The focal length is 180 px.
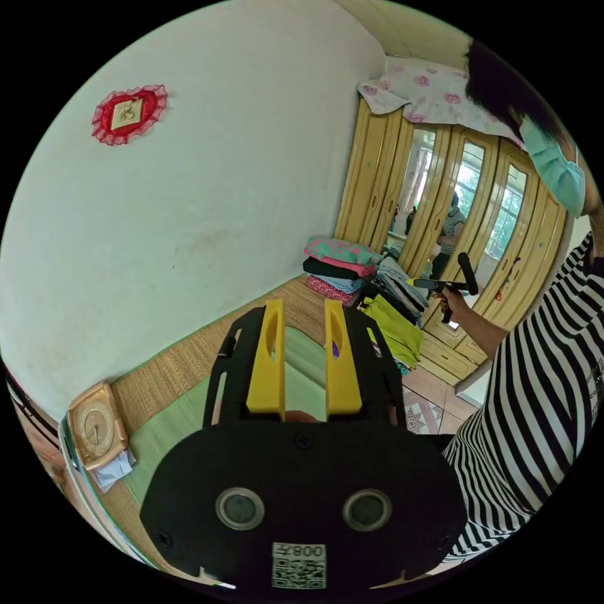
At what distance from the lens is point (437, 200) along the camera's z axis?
1.023 m

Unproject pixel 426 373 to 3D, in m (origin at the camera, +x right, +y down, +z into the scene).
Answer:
(1.507, 0.802, 1.778)

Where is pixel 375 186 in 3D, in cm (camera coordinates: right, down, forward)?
(62.5, -105.6, 125.6)

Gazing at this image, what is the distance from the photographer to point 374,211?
1.372 m

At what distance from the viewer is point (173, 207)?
1.919 ft

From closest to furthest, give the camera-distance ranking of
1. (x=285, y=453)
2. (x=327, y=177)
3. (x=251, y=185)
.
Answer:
(x=285, y=453)
(x=251, y=185)
(x=327, y=177)

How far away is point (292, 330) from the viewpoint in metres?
1.164

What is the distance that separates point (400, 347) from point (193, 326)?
48.01 inches

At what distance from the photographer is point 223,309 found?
44.95 inches

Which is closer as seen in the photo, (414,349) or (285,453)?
(285,453)

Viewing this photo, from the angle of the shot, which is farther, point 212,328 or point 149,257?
point 212,328

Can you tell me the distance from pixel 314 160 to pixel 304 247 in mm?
732

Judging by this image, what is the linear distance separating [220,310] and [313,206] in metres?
1.082

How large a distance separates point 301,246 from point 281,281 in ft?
1.130

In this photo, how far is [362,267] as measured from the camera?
4.117 feet

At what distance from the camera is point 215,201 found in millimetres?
726

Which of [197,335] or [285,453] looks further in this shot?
[197,335]

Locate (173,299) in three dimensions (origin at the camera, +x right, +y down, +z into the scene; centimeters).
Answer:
(-69.6, -4.7, 79.6)

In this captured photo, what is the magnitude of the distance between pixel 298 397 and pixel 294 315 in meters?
0.609

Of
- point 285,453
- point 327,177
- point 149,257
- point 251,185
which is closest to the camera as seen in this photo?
point 285,453

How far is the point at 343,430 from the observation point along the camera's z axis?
0.049 meters

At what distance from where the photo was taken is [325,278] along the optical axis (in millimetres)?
1439

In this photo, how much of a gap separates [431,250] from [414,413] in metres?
1.559
